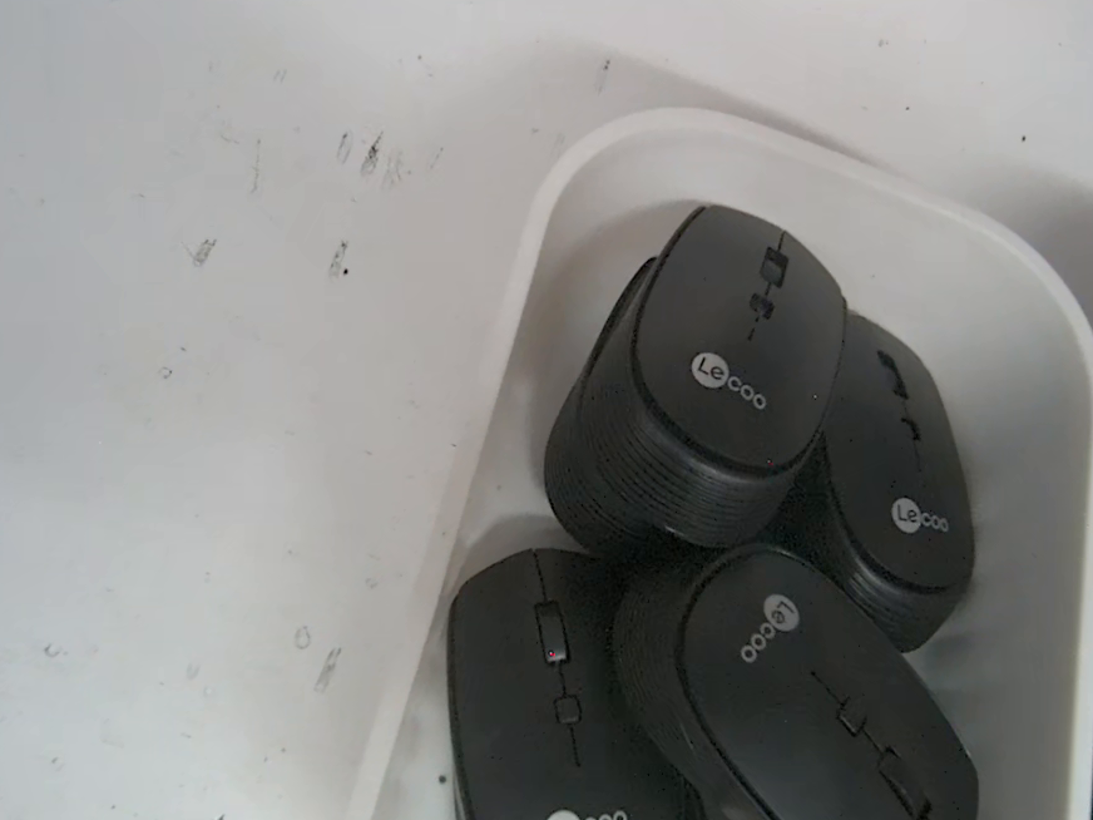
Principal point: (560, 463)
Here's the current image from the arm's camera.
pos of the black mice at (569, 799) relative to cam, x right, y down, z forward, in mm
(3, 78, 206)

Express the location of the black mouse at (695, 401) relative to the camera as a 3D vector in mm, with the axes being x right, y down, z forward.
(33, -12, 204)

